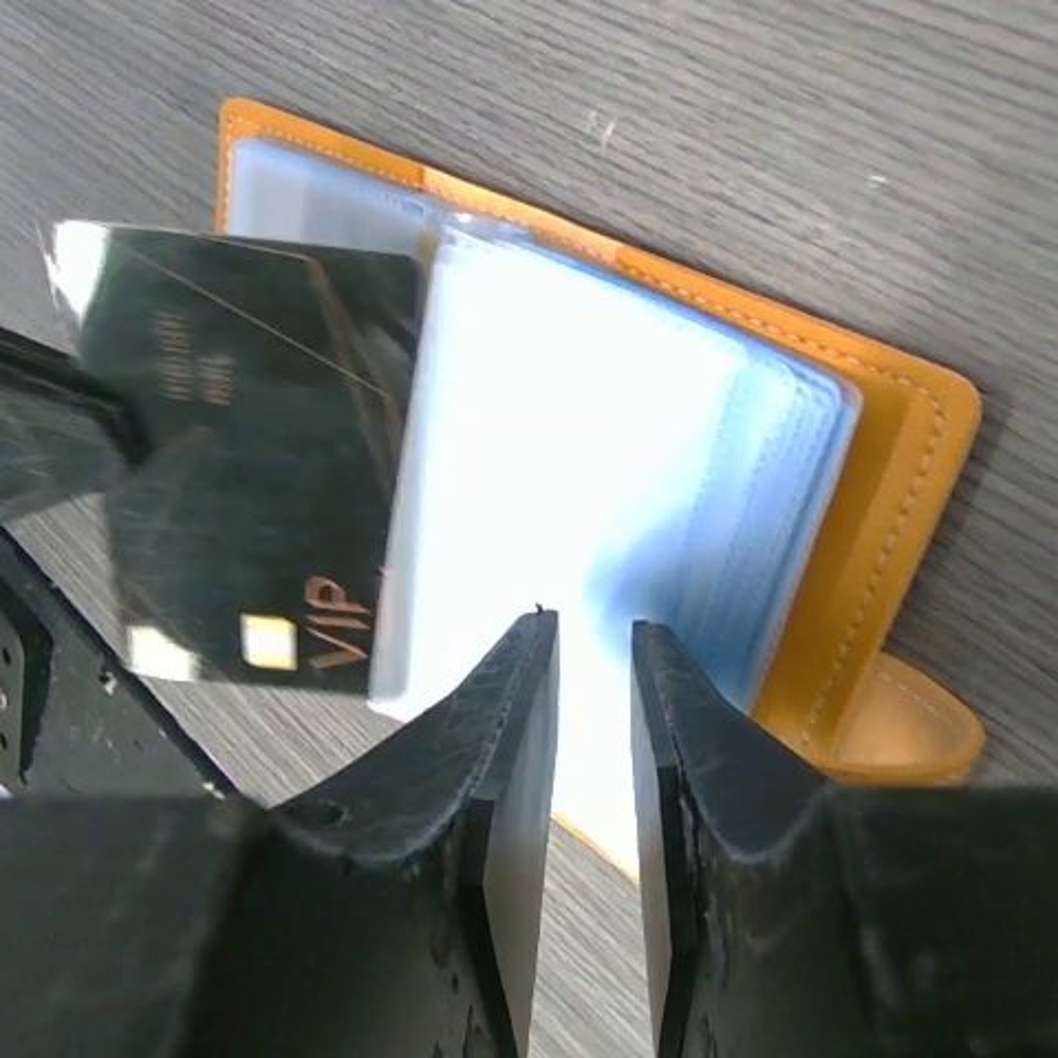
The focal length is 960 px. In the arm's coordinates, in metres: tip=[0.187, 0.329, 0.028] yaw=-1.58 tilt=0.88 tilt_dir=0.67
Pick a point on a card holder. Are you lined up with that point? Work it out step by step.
Card holder: pixel (849, 704)
Spot straight below the gripper: (602, 633)
Gap right in the image: about 0.040 m
Gap up in the image: about -0.004 m
Image right, in the arm's axes = (cos(yaw), sin(yaw)) = (cos(-1.58), sin(-1.58)) = (-0.009, -1.000)
Image up, in the arm's axes = (-sin(yaw), cos(yaw)) = (1.000, -0.009)
Move = gap right * image right + gap up * image up = 0.040 * (-0.009, -1.000) + (-0.004) * (1.000, -0.009) = (-0.004, -0.040) m
Goal = tip + move = (0.187, 0.329) + (-0.004, -0.040) = (0.183, 0.289) m
Length of the move = sqrt((-0.004)^2 + (-0.040)^2) = 0.040 m
Lined up (within 0.02 m)? 0.040 >= 0.02, so no
